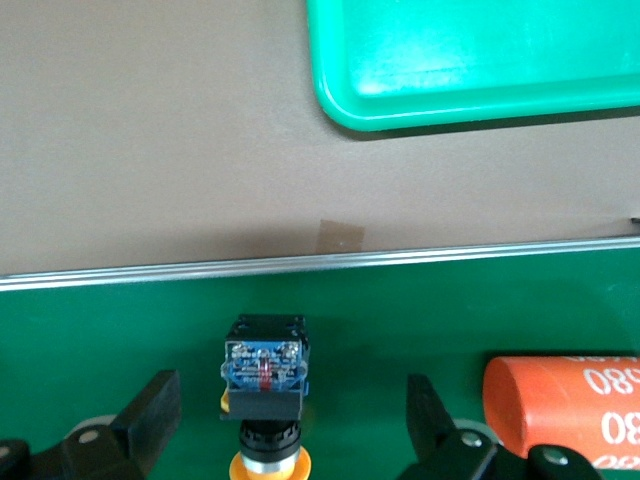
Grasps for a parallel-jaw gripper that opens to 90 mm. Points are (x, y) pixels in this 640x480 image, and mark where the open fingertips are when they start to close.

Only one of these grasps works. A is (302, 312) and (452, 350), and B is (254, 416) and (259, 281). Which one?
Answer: B

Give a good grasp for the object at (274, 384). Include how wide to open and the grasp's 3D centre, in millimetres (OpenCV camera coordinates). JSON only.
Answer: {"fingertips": [[212, 332], [333, 373]], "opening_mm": 59, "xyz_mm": [-23, 51, 178]}

